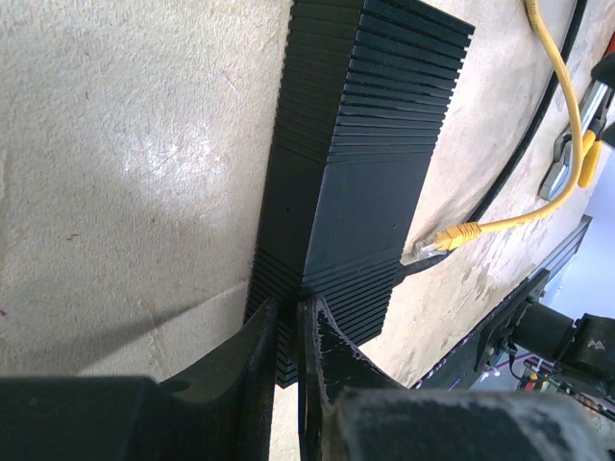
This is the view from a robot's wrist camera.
<question>Can you estimate how far the switch at column 354, row 173 is from the yellow plug at column 457, row 232, in inches?</question>
<answer>6.1</answer>
<question>How far from the camera would you say the switch at column 354, row 173 is, in inches?</question>
<answer>5.4</answer>
<question>Okay, pixel column 327, row 129 versus the yellow plug at column 457, row 232: which one's closer to the camera?</question>
<answer>pixel column 327, row 129</answer>
<question>Which one is less deep in the scene, pixel column 415, row 417 or pixel column 356, row 46?</question>
<answer>pixel column 415, row 417</answer>
<question>Identify the one closer to the camera: pixel column 89, row 277 or pixel column 11, row 188.</question>
<answer>pixel column 11, row 188</answer>
<question>What's the distance to pixel column 405, row 292 from the camera position, in inches?</question>
<answer>10.9</answer>
<question>Say the depth of pixel column 301, row 311. I need it in inches.</question>
<answer>5.2</answer>
<question>How far from pixel column 356, row 46 is pixel column 405, row 292, in inches?</question>
<answer>7.7</answer>
